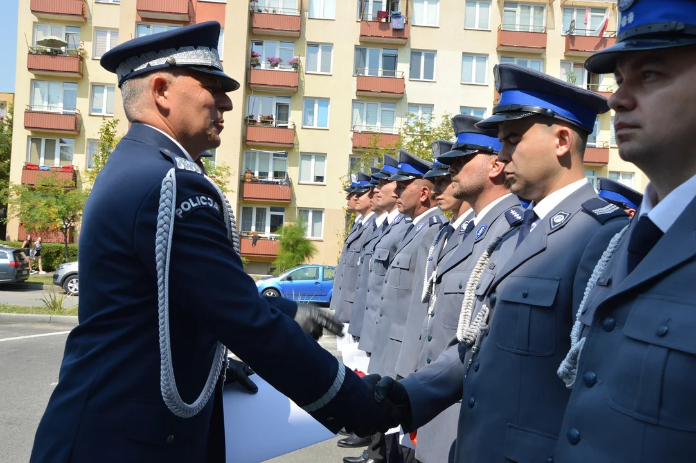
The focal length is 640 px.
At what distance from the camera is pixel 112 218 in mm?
2062

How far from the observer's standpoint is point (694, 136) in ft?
5.24

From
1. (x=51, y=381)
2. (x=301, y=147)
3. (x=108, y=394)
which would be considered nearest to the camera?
(x=108, y=394)

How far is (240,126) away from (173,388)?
98.7 ft

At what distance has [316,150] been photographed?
3200 centimetres

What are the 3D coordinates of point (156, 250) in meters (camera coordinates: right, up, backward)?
(-0.60, -0.06, -1.99)

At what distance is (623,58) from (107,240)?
1.65m

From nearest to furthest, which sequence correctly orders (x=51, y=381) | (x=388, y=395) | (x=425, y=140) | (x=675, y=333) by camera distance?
(x=675, y=333) → (x=388, y=395) → (x=51, y=381) → (x=425, y=140)

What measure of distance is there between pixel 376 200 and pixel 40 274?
20.9m

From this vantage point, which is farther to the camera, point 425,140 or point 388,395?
point 425,140

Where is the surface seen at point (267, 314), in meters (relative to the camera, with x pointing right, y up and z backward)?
(-0.28, -0.28, -2.16)

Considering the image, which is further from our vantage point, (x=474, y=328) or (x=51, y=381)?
(x=51, y=381)

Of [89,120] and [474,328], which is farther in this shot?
[89,120]

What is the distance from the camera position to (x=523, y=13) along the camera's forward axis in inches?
1293

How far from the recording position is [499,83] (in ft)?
9.86

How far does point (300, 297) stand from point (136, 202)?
16.2 meters

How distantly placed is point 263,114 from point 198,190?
30751 mm

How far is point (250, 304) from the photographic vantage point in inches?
83.4

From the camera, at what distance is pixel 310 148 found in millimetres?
32031

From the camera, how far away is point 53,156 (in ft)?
106

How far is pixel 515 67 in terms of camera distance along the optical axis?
287 cm

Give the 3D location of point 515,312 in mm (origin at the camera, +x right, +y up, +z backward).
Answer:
(617, -298, -2350)

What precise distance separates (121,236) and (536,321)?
1.46 metres
